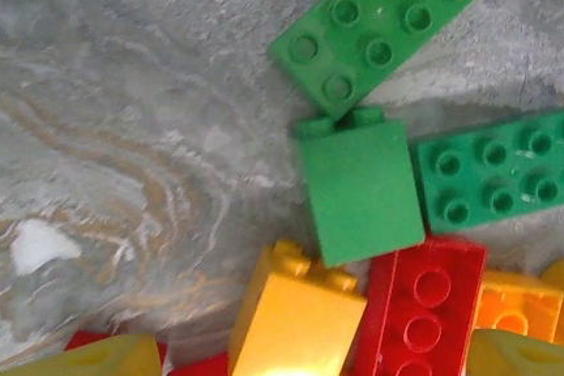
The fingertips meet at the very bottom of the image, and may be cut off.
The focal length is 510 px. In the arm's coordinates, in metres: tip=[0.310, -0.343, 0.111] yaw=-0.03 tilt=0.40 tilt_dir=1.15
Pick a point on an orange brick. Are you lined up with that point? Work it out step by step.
Orange brick: pixel (295, 324)
Going straight down, the gripper lands at: (278, 271)
Offset right in the image: about 0.005 m
Offset up in the image: about -0.017 m
Image right, in the arm's axes = (cos(yaw), sin(yaw)) = (cos(-0.03), sin(-0.03)) = (1.000, -0.030)
Image up, in the arm's axes = (-sin(yaw), cos(yaw)) = (0.030, 1.000)
Move = offset right * image right + offset up * image up = 0.005 * (1.000, -0.030) + (-0.017) * (0.030, 1.000) = (0.004, -0.017) m
Goal = tip + move = (0.310, -0.343) + (0.004, -0.017) = (0.314, -0.360) m
Distance to move = sqrt(0.004^2 + (-0.017)^2) = 0.017 m
Lined up (within 0.02 m)? 0.017 < 0.02, so yes
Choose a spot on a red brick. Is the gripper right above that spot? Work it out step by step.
Red brick: pixel (418, 330)
Going straight down, the gripper lands at: (278, 271)
Offset right in the image: about 0.048 m
Offset up in the image: about -0.027 m
Image right, in the arm's axes = (cos(yaw), sin(yaw)) = (cos(-0.03), sin(-0.03)) = (1.000, -0.030)
Image up, in the arm's axes = (-sin(yaw), cos(yaw)) = (0.030, 1.000)
Move = offset right * image right + offset up * image up = 0.048 * (1.000, -0.030) + (-0.027) * (0.030, 1.000) = (0.047, -0.028) m
Goal = tip + move = (0.310, -0.343) + (0.047, -0.028) = (0.357, -0.371) m
Distance to move = sqrt(0.047^2 + (-0.028)^2) = 0.055 m
Lined up (within 0.02 m)? 0.055 >= 0.02, so no
